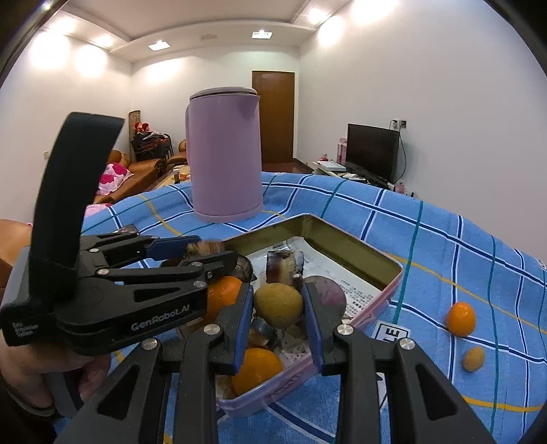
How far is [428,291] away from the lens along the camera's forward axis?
0.664ft

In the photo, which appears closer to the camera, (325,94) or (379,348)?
(379,348)

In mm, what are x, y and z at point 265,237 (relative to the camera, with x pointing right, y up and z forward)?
(-13, -3, 253)

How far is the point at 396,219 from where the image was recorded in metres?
0.294

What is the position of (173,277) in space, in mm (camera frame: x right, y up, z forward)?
(-59, -24, 110)

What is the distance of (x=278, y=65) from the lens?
10.633 ft

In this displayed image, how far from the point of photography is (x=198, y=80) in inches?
121.64

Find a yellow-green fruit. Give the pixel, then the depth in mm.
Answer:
(279, 305), 106 mm

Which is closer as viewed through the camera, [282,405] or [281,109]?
[282,405]

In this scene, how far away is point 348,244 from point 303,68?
432.4 cm

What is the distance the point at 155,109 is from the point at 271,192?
14.344 ft

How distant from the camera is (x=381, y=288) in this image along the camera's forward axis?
209mm

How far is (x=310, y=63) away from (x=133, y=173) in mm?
3451

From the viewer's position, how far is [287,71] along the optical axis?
3317 millimetres

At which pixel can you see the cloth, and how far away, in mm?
(427,239), 259 mm

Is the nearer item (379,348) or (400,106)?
(379,348)

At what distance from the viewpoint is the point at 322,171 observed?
228.7 cm

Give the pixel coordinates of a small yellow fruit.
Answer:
(474, 359)

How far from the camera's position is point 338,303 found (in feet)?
0.502

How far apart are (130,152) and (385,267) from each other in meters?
4.548
